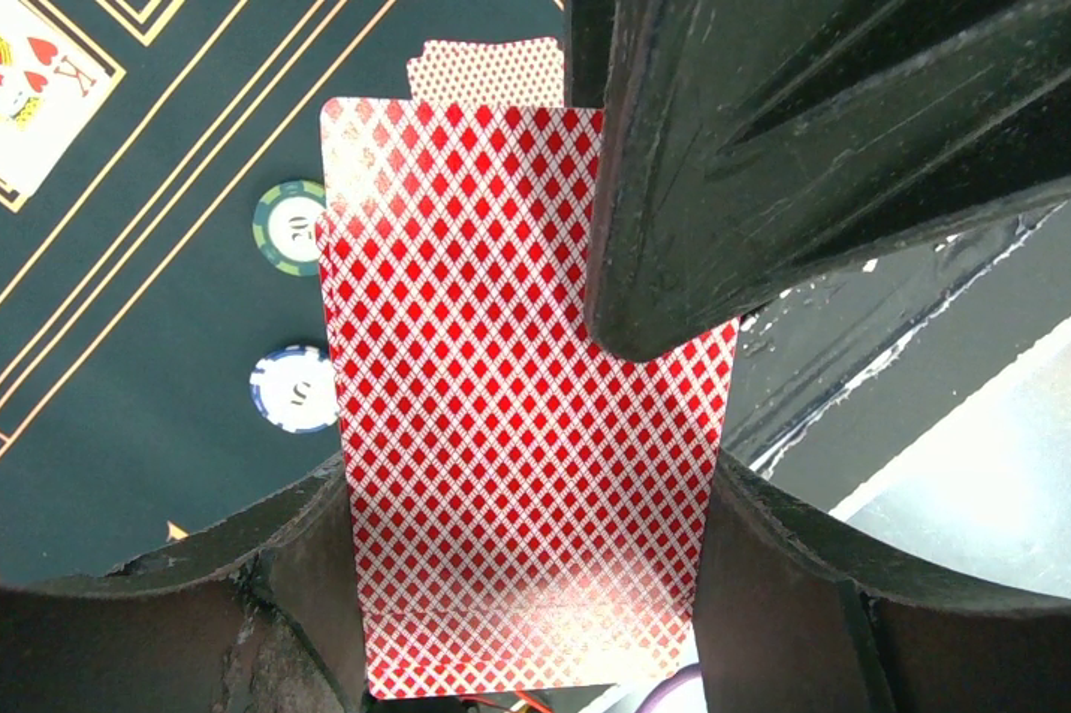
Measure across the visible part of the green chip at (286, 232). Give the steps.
Real size ≈ 3.8 cm
Edge pixels: (282, 271), (292, 182)
Apparent size = √((292 - 282)² + (271 - 182)²) = 90 px
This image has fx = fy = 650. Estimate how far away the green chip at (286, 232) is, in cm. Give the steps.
Depth = focal length × real size / apparent size = 650 × 3.8 / 90 = 27.4 cm
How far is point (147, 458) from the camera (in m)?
0.310
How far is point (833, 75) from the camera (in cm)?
6.1
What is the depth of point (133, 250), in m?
0.279
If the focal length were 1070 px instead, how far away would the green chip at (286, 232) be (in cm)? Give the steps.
Depth = focal length × real size / apparent size = 1070 × 3.8 / 90 = 45.2 cm
